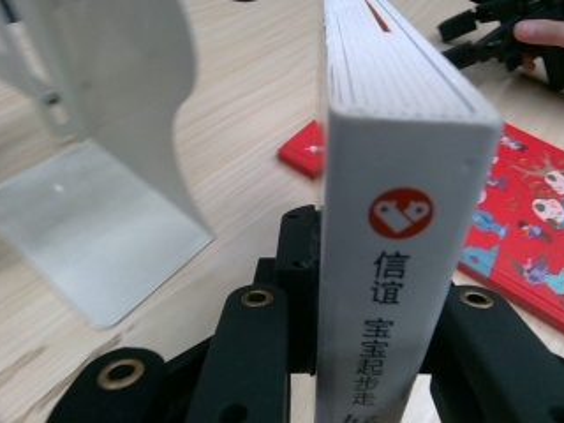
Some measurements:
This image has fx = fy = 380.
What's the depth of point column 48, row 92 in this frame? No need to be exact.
25 cm
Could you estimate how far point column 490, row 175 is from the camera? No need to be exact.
30 cm
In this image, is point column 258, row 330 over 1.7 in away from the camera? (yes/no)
Yes
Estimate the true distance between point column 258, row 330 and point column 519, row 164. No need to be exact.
32 cm
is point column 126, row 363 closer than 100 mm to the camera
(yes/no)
Yes
